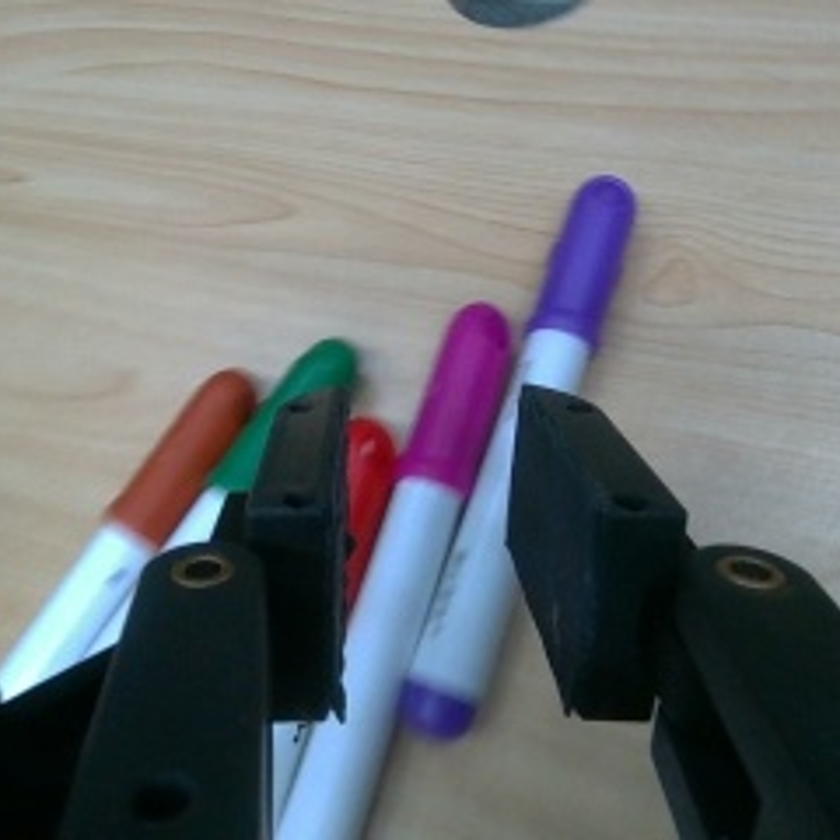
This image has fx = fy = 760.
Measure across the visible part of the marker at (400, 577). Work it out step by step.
Real size ≈ 1.4 cm
Endpoints: (369, 567), (432, 588)
Size in pixels = √((432 - 369)² + (588 - 567)²) = 66 px
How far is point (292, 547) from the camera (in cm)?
7.6
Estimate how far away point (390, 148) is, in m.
0.221
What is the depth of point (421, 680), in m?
0.148
